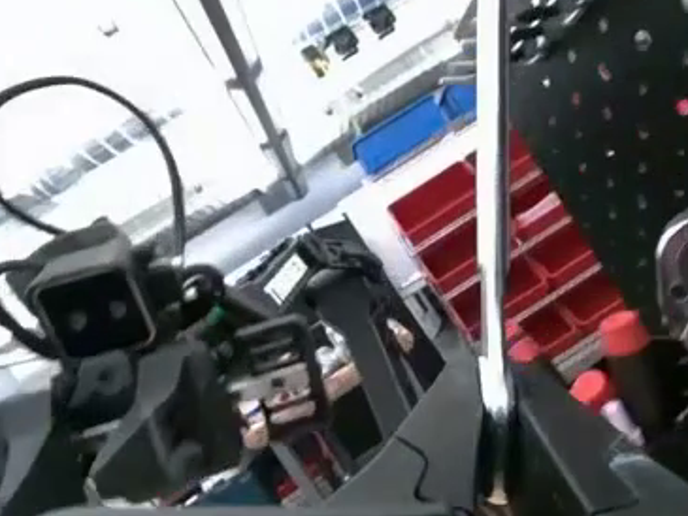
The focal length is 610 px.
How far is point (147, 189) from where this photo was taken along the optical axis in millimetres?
3944

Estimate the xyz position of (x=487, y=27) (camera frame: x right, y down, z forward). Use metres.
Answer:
(0.023, -0.036, 0.094)

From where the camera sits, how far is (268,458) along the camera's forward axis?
2.417 m

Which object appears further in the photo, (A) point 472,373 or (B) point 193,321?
(B) point 193,321

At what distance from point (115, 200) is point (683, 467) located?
4026 mm

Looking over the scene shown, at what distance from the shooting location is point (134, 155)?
383.7cm

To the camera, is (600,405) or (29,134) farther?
(29,134)

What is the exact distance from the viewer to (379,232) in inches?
142.73

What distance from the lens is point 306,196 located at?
14.667ft

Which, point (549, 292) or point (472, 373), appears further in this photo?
point (549, 292)

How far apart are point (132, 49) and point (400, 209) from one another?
1540 mm

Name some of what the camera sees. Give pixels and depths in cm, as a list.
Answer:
- thin silver wrench (489, 217): 9.8 cm

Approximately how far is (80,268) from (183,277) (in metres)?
0.067

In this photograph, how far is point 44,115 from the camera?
11.345ft

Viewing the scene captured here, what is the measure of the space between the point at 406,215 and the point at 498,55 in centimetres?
326.8

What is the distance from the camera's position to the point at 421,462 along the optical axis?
0.065 metres

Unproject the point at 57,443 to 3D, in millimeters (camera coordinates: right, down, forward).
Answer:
(-116, 76, 264)

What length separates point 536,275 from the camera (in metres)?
3.255
